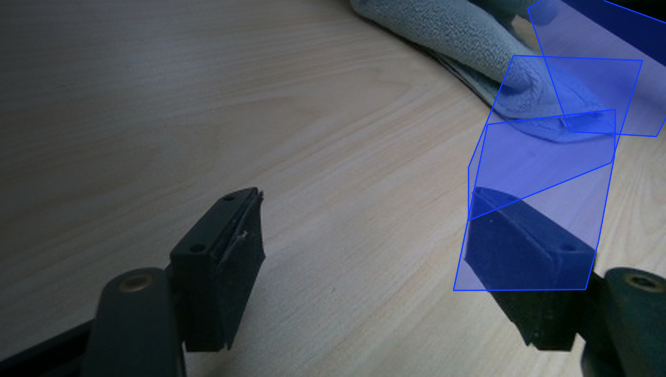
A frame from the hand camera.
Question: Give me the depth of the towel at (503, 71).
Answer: 23.8 cm from the camera.

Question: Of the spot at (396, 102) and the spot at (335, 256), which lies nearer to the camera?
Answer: Closer: the spot at (335, 256)

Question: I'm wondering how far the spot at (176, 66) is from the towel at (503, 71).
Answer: They're about 21.1 cm apart.

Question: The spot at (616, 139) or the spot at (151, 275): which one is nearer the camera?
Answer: Looks like the spot at (151, 275).

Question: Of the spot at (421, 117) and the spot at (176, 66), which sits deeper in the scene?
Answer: The spot at (421, 117) is deeper.

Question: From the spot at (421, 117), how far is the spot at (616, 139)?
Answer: 19.8 cm

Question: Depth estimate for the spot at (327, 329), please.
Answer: Depth: 12.8 cm.

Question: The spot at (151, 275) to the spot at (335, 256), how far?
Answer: Looks like 8.8 cm.

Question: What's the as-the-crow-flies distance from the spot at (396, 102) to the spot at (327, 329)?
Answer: It's about 15.1 cm.

